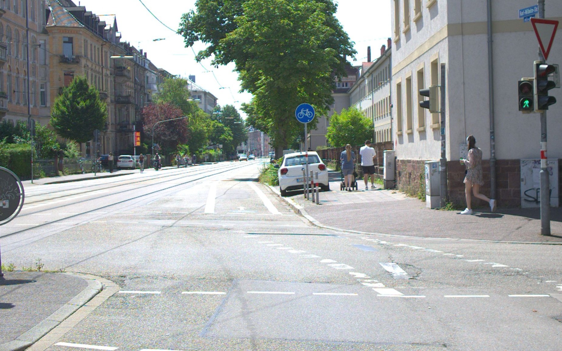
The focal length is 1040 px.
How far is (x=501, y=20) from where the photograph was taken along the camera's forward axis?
74.9 feet

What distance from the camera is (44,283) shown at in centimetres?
1160

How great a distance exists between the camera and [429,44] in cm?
2775

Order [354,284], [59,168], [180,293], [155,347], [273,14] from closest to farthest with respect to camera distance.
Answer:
1. [155,347]
2. [180,293]
3. [354,284]
4. [273,14]
5. [59,168]

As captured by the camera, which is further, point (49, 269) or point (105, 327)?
point (49, 269)

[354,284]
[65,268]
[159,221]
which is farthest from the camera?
[159,221]

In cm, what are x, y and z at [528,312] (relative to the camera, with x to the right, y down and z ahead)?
(242, 134, 1017)

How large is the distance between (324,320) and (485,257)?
5.99m

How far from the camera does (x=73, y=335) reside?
28.9 feet

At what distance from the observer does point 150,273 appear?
12.8m

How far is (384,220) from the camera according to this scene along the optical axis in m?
22.8

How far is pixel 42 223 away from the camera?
909 inches

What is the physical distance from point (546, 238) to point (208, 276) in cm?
773

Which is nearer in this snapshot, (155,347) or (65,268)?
(155,347)

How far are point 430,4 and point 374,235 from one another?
10681 mm

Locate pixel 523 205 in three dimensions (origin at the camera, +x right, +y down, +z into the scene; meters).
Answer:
(5.30, 0.65, 22.77)

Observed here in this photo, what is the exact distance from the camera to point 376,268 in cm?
1352

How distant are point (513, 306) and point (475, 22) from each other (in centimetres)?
1357

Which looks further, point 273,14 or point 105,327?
point 273,14

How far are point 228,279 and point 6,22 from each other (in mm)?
71574

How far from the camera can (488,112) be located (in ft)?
75.4

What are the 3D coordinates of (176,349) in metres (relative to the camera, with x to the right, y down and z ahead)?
(-0.82, 1.36, 8.17)

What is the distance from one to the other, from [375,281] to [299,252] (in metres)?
3.36
